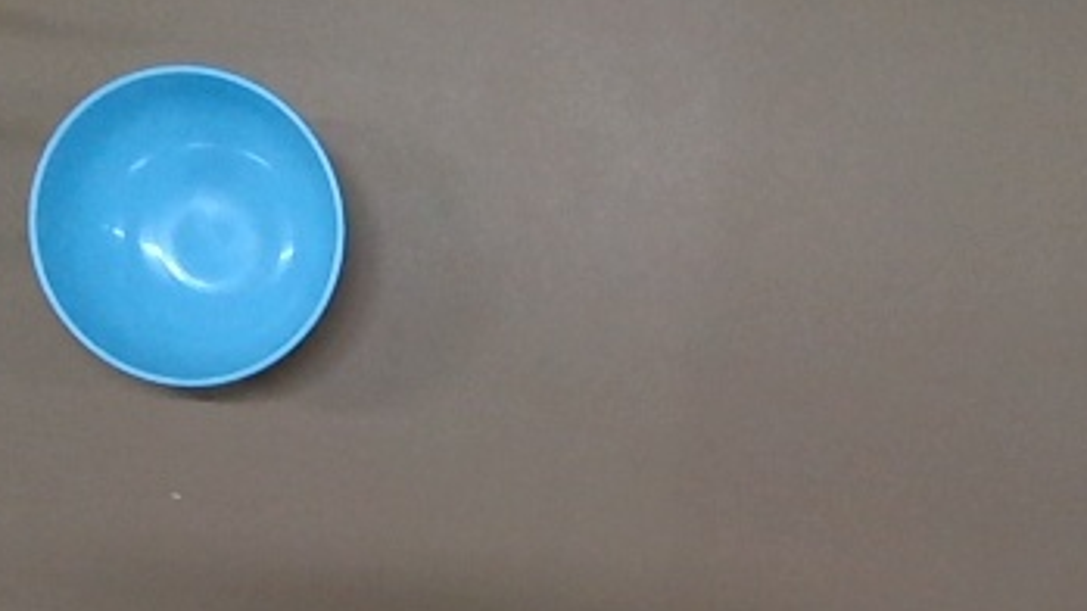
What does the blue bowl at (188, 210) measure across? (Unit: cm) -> Maybe 13.3cm.
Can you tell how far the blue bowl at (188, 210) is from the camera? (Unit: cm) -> 54.8cm from the camera.
